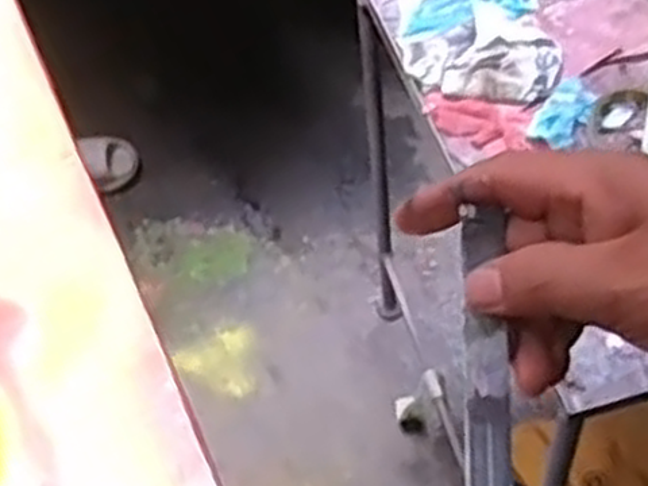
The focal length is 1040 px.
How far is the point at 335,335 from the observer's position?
67.42 inches

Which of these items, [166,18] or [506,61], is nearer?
[506,61]

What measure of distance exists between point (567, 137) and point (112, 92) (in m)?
1.201

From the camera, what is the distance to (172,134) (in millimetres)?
2018

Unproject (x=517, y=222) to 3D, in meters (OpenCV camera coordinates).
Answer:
(0.070, -0.008, 0.377)

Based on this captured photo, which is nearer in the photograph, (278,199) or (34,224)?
(34,224)

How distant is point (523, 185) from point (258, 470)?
130.9cm

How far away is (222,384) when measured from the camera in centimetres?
167.3

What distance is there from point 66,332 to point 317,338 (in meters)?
0.914

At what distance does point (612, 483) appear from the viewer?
4.496 ft

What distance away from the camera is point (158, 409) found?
31.10 inches

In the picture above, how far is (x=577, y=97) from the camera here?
3.455ft

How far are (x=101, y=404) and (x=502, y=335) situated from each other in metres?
0.495

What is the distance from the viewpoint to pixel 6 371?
2.684ft

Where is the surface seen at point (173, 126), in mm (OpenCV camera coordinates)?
(-294, -227, 2017)

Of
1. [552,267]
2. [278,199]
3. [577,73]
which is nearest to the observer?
[552,267]

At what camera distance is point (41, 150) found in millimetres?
925

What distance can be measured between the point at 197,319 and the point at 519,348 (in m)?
1.443

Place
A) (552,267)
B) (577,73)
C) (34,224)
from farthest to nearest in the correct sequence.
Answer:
1. (577,73)
2. (34,224)
3. (552,267)

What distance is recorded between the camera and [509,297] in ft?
1.175

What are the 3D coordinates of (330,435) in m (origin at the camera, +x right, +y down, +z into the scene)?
(0.009, 0.302, 1.627)

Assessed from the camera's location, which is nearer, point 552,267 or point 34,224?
point 552,267

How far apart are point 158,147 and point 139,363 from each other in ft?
4.103
